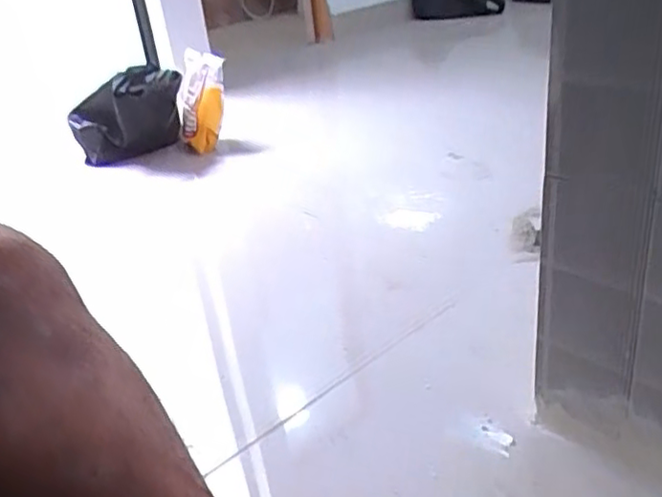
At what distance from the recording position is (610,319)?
1.896 feet

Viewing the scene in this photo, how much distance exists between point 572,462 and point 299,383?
1480mm

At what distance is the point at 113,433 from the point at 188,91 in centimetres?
131.9

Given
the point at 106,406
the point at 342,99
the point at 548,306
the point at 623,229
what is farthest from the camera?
the point at 342,99

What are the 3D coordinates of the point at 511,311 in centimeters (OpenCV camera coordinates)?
(24.4, 8.5, 90.0)

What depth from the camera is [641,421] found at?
1.925ft

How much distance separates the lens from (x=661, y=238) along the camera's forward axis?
1.751ft

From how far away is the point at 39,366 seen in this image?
444 mm

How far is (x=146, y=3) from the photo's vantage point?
1.944 metres

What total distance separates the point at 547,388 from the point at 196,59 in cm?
122.7

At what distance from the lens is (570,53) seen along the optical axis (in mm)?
667

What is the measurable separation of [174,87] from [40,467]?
4.324ft

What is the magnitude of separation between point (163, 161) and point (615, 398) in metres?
1.213

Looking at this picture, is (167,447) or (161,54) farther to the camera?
(161,54)

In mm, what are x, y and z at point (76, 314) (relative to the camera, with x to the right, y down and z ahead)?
(-186, 49, 486)

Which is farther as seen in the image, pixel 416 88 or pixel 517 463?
pixel 416 88

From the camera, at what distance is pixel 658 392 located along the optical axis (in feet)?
1.854

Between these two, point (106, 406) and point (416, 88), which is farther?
point (416, 88)

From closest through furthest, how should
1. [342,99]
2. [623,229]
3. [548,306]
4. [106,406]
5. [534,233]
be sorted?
[106,406], [623,229], [548,306], [534,233], [342,99]

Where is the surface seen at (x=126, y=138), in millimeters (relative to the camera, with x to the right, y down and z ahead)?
(-474, -256, 1543)

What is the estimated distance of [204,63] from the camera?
1582mm

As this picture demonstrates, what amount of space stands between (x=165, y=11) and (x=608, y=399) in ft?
5.691

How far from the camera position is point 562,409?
66.6 cm
